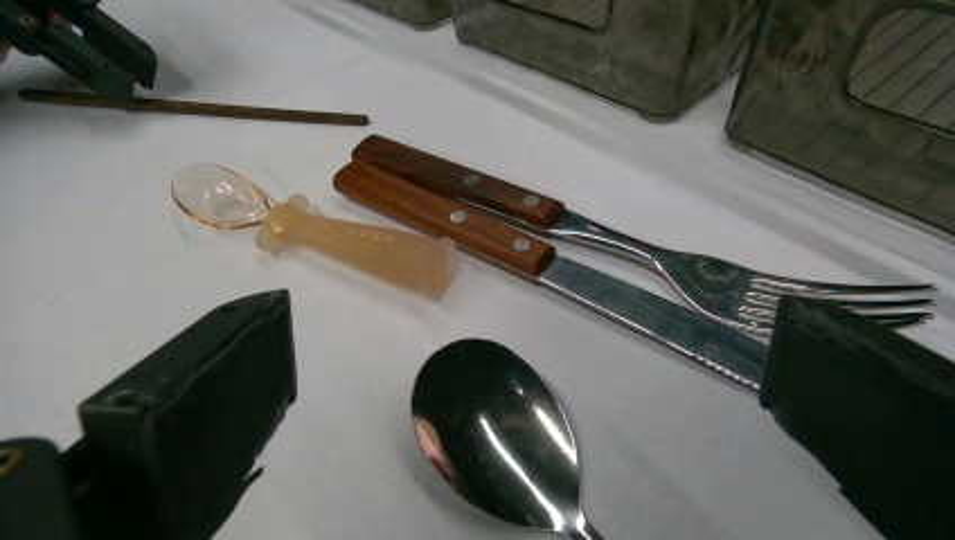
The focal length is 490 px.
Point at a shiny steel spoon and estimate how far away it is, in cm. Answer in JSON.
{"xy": [496, 433], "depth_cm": 11.8}
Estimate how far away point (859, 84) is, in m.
0.150
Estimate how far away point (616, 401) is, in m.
0.133
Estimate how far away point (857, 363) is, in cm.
6.7
